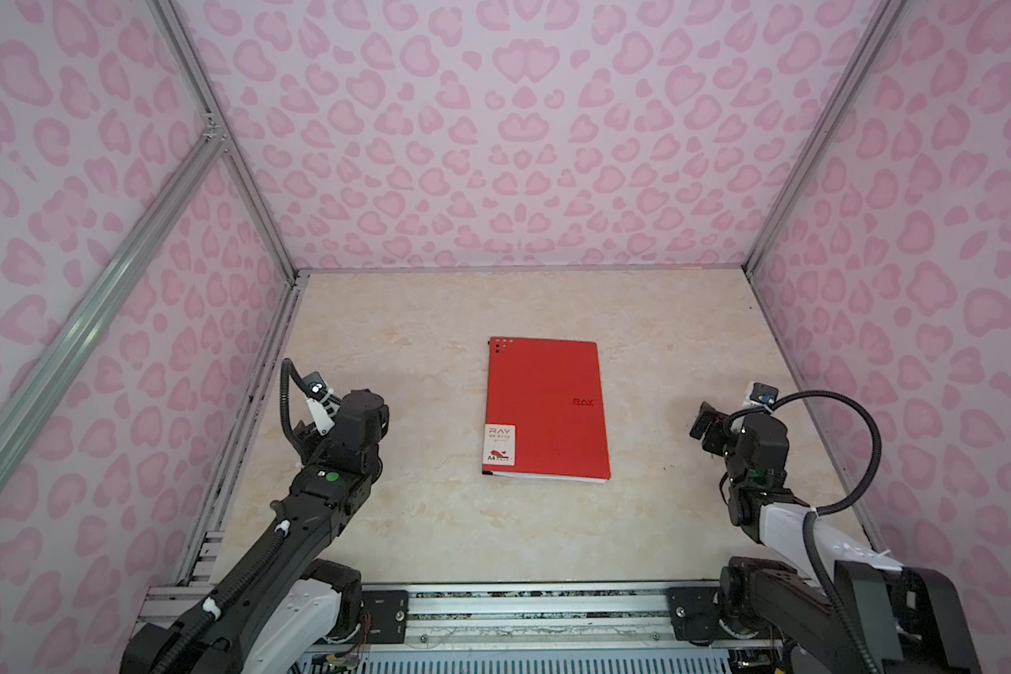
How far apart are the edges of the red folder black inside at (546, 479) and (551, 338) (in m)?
0.309
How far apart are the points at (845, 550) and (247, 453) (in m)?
0.956
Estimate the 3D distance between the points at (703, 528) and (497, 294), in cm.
65.0
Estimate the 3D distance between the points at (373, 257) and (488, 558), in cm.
76.3
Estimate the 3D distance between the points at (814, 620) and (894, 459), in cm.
48.5
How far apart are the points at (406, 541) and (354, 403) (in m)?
0.326
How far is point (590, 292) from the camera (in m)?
1.197
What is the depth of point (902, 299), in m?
0.823
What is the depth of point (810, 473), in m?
0.897
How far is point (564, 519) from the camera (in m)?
0.846
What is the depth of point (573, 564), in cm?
80.3
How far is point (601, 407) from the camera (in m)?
0.978
